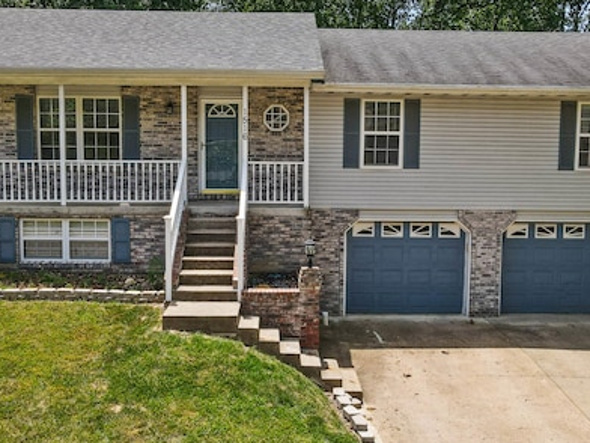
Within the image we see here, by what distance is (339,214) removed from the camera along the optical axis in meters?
12.7

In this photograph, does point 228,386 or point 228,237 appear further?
point 228,237

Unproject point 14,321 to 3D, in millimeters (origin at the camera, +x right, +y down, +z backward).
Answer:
(-4097, 1458, -9469)

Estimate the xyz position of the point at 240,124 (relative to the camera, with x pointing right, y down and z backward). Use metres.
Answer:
(-1.09, -1.92, -12.70)

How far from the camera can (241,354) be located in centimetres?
867

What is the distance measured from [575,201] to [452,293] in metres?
3.07

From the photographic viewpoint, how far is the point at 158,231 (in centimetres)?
1173

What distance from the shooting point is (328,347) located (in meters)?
11.0

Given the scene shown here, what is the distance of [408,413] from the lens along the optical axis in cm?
878

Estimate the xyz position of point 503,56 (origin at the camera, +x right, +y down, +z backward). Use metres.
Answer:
(4.59, -3.63, -14.02)

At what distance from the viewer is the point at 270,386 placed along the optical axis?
8.10 metres

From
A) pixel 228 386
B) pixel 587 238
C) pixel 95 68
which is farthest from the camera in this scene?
pixel 587 238

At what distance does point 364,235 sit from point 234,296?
3800mm

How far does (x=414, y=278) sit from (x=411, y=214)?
1291 millimetres

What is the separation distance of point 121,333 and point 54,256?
3639 millimetres

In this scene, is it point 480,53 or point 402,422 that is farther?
point 480,53

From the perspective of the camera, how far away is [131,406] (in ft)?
24.4

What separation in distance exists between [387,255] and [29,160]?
7.02 metres

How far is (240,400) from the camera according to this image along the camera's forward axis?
25.4ft

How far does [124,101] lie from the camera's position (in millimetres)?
12493

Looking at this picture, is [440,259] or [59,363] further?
[440,259]

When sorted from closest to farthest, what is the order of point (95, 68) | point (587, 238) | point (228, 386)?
point (228, 386) → point (95, 68) → point (587, 238)

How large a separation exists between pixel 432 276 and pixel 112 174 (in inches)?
261
